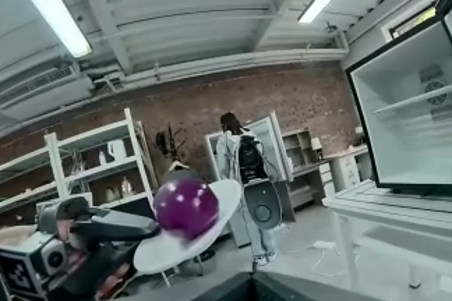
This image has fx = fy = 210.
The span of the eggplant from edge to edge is 2 in.
